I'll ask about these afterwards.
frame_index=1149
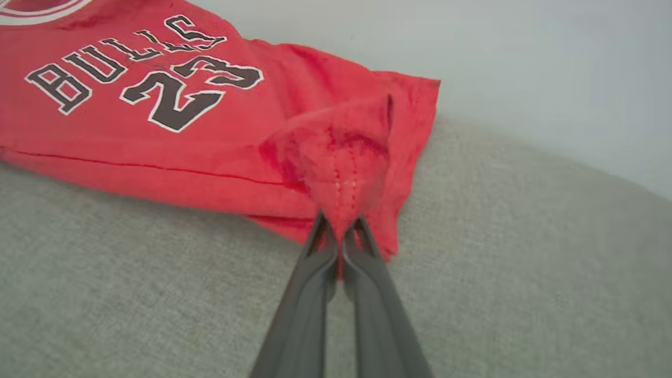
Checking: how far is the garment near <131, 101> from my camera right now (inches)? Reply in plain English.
The camera is separated from the garment near <131, 101> by 8.1 inches.
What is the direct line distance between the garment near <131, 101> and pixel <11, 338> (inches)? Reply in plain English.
The distance separating the garment near <131, 101> and pixel <11, 338> is roughly 6.1 inches.
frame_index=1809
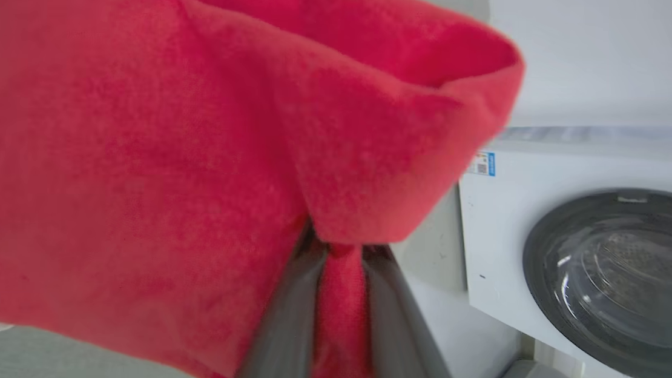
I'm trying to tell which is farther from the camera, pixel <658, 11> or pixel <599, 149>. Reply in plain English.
Out of pixel <658, 11> and pixel <599, 149>, the one further from the camera is pixel <599, 149>.
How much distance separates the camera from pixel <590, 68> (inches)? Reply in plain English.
In this image, the depth of pixel <590, 68> is roughly 23.2 inches.
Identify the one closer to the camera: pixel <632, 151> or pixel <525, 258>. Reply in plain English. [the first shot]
Measured from the camera, the closer of pixel <632, 151> and pixel <525, 258> is pixel <525, 258>.
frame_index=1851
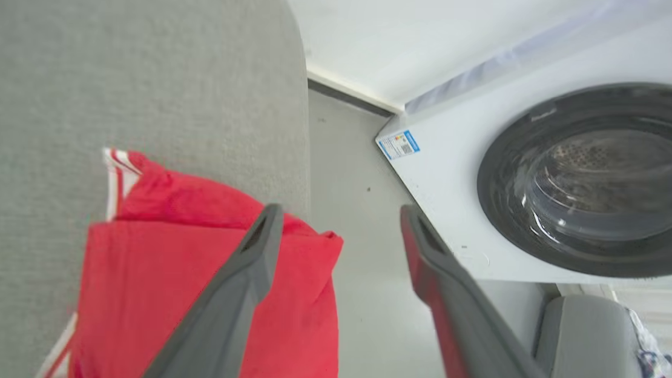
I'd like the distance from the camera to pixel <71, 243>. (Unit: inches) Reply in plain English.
Pixel <71, 243> has a depth from the camera of 6.6 inches.
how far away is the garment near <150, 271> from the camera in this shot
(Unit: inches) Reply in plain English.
The garment near <150, 271> appears at a camera distance of 6.5 inches.
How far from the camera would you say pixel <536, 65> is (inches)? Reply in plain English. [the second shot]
The depth of pixel <536, 65> is 25.4 inches.
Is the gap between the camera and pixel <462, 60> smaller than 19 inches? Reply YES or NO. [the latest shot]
NO
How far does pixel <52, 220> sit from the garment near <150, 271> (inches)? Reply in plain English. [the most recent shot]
The distance separating the garment near <150, 271> and pixel <52, 220> is roughly 2.6 inches.
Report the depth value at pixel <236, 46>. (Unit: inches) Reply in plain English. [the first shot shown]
The camera depth at pixel <236, 46> is 11.2 inches.
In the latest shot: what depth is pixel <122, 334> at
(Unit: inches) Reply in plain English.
The picture puts pixel <122, 334> at a depth of 6.0 inches.
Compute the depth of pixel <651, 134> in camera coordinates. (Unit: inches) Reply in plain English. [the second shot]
The estimated depth of pixel <651, 134> from the camera is 22.2 inches.
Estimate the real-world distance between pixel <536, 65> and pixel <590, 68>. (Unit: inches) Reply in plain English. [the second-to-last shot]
As the crow flies, pixel <536, 65> to pixel <590, 68> is 3.9 inches.
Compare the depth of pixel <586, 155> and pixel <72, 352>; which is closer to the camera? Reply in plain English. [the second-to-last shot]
Of the two, pixel <586, 155> and pixel <72, 352>, the one nearest the camera is pixel <72, 352>.
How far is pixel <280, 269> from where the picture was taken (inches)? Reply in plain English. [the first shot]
Seen from the camera, pixel <280, 269> lies at a depth of 6.0 inches.
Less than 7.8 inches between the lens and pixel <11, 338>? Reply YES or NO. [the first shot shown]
YES
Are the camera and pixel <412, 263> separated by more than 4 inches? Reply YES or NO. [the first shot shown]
YES
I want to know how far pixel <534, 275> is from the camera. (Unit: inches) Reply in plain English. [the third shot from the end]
Pixel <534, 275> has a depth from the camera of 6.9 inches.
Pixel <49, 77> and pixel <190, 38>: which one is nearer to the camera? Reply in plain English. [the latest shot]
Pixel <49, 77> and pixel <190, 38> differ in depth, and the closer of them is pixel <49, 77>.
